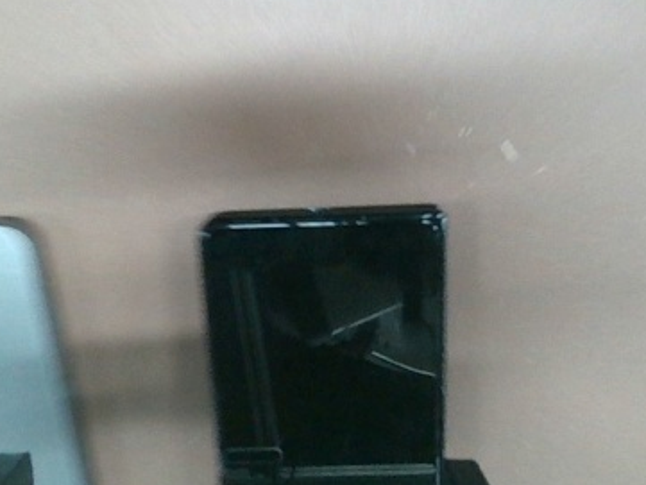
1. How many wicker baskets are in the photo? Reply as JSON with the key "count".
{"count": 0}
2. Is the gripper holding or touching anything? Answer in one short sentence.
It can't be clearly seen holding or touching anything.
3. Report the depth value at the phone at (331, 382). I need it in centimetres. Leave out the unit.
19.9
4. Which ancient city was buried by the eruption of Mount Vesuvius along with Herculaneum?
Pompeii
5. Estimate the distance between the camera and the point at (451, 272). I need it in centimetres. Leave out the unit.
20.5
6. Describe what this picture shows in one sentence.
A glossy black rectangular object that looks like a phone is on a plain beige surface, with part of a pale, round-cornered object at the left edge.
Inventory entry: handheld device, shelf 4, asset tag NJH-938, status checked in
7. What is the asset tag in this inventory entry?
NJH-938
